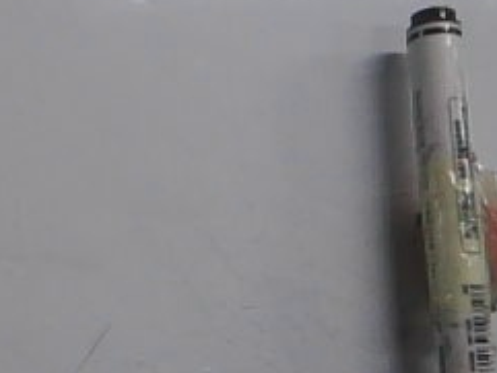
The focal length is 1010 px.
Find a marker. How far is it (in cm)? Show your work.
Location: (448, 188)
Opposite edges: (425, 257), (484, 252)
Apparent size = √((484 - 425)² + (257 - 252)²) = 59 px
True size ≈ 1.6 cm
Depth = focal length · true size / apparent size = 1010 · 1.6 / 59 = 27.4 cm
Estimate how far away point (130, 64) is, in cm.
28.7
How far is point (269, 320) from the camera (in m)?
0.286
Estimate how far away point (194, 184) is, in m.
0.287
